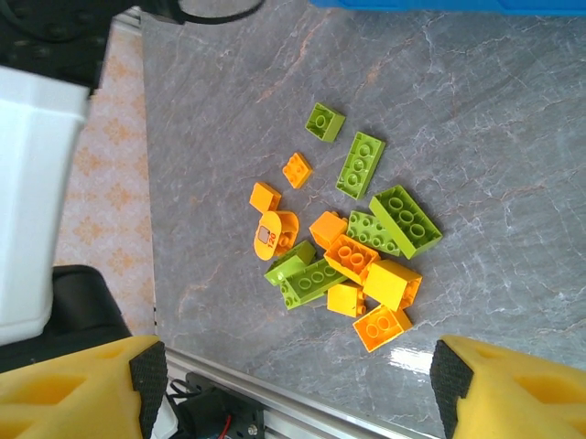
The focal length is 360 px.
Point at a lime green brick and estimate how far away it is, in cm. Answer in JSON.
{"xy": [298, 258], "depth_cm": 40.0}
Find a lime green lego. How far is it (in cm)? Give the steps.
Location: (414, 232)
Endpoints: (384, 192), (426, 249)
Apparent size = sqrt((426 - 384)^2 + (249 - 192)^2) = 71 px
Real size: about 6.5 cm
Distance = focal length * real size / apparent size = 360 * 6.5 / 71 = 33.0 cm
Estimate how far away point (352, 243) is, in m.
0.373
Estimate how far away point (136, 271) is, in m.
0.793
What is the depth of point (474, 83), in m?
0.300
